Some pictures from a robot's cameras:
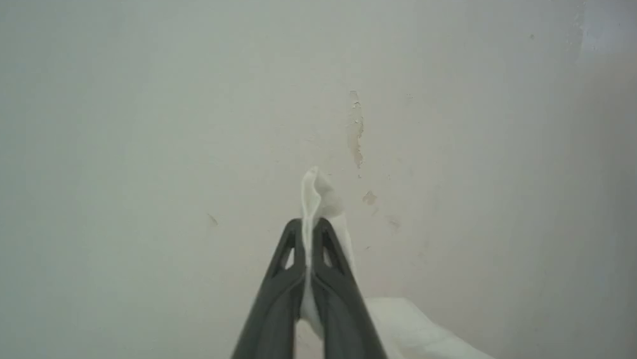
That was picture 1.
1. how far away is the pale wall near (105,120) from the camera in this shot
about 29 cm
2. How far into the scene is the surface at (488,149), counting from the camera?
about 42 cm
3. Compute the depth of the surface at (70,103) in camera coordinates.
about 28 cm
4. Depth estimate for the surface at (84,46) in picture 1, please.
about 28 cm
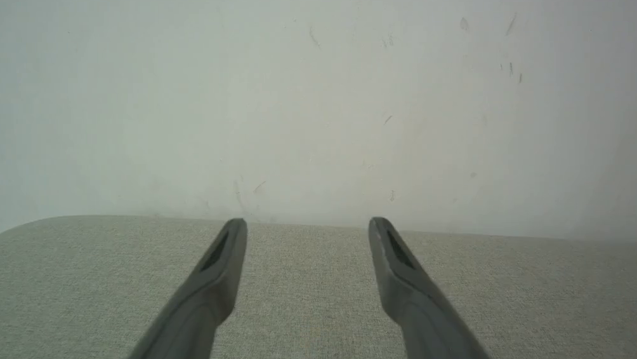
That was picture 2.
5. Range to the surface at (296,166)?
about 52 cm
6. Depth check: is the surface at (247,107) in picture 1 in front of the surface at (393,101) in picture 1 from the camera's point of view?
yes
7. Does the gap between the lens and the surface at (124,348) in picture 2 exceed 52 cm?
no
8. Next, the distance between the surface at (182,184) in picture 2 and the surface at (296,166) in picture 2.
about 20 cm
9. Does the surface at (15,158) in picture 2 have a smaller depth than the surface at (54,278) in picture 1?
no
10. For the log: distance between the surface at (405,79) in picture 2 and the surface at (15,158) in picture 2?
about 67 cm
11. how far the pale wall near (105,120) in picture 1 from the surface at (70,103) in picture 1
about 3 cm
